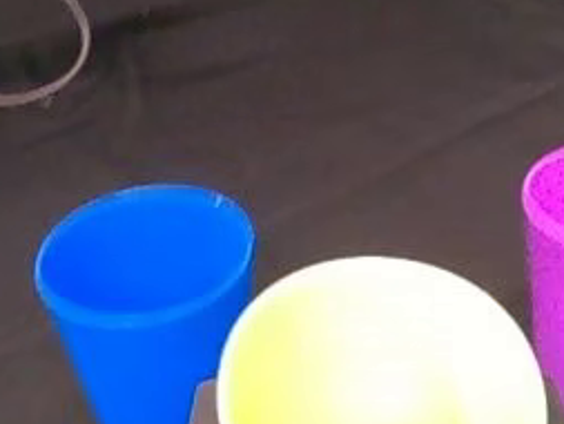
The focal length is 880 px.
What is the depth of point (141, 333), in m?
0.232
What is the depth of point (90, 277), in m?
0.280
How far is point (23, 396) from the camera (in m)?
0.321
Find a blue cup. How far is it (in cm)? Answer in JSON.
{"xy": [143, 273], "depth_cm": 29.4}
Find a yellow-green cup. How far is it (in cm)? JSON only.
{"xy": [382, 402], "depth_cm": 18.1}
